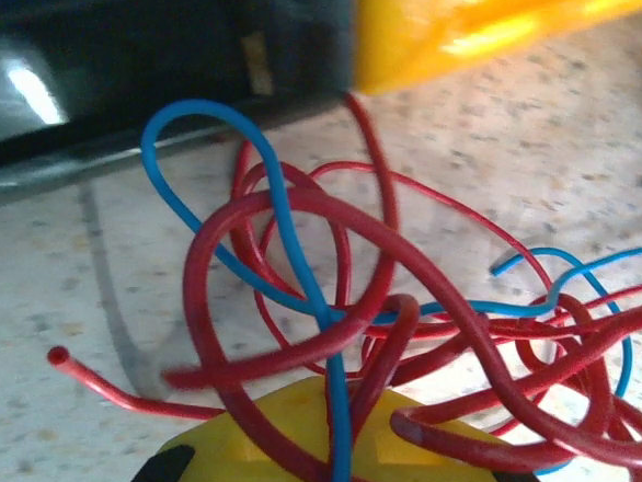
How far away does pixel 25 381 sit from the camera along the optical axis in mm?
95

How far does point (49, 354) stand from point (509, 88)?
12.6 cm

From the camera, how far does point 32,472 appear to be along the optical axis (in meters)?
0.096

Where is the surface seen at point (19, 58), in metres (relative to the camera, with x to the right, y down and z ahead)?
(-0.060, -0.036, 0.086)

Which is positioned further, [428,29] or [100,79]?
[100,79]

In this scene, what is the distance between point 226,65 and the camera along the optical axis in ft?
0.308

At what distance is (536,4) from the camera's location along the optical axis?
72 millimetres

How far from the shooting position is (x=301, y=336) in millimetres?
103

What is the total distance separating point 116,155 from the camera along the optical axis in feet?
0.309

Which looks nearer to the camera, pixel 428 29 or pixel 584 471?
pixel 428 29

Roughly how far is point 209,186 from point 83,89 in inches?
1.27

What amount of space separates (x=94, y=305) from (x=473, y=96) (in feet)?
0.337

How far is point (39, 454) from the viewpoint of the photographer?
0.314ft

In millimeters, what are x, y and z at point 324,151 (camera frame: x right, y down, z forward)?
(1, -21, 102)

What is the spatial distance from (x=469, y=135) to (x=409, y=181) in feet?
0.065

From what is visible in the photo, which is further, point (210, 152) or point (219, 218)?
point (210, 152)

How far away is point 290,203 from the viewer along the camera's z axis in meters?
0.061
